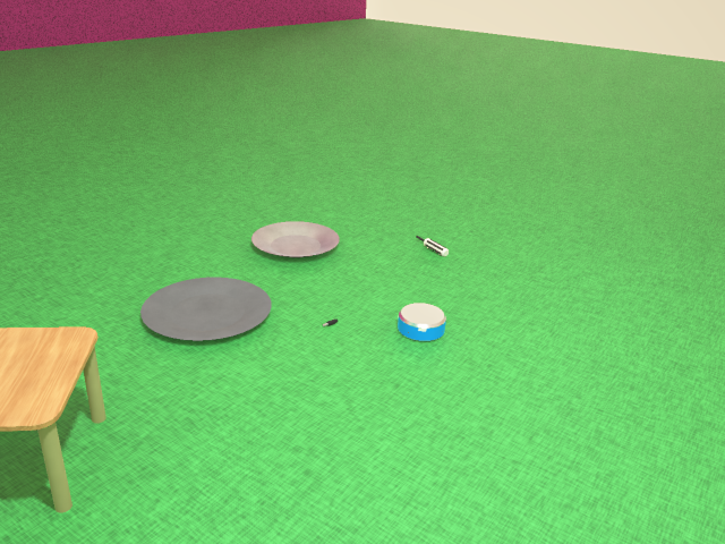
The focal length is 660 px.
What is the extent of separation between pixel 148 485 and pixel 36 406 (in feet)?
0.577

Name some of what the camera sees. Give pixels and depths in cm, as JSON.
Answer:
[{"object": "can", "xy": [421, 322], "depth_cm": 114.0}, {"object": "plate", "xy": [205, 308], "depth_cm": 120.9}]

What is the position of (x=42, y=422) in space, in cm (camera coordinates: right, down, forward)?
(-34.6, 16.2, 70.8)

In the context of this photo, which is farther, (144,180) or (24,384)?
(144,180)

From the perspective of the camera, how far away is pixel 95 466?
0.845m

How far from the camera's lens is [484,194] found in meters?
1.863

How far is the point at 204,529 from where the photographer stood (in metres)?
0.763

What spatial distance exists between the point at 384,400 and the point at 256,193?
3.102ft

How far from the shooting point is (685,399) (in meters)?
1.034

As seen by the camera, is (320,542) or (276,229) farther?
(276,229)

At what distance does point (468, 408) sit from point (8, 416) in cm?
61.2

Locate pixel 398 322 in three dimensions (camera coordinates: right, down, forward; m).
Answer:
(0.064, 0.090, 1.174)

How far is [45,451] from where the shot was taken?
2.407ft

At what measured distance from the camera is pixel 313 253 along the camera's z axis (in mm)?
1439

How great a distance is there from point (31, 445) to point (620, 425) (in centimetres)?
82.8

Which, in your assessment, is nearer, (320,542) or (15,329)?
(320,542)

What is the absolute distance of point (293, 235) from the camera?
153.1 centimetres

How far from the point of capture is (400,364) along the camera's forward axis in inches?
42.68
